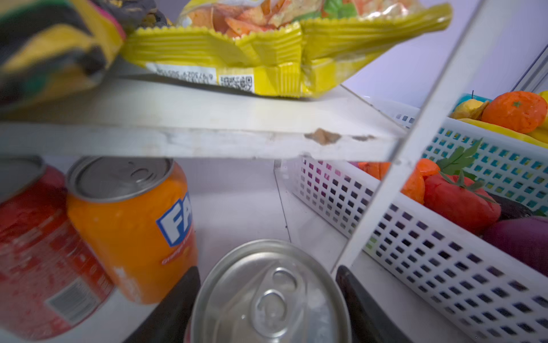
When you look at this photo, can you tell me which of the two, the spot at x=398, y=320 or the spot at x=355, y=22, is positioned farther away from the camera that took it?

The spot at x=398, y=320.

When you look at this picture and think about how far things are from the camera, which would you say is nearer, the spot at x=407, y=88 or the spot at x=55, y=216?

The spot at x=55, y=216.

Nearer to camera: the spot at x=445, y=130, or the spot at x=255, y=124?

The spot at x=255, y=124.

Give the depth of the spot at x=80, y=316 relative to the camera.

0.140 meters.

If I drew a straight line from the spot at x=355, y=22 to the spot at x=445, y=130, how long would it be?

0.334 meters.

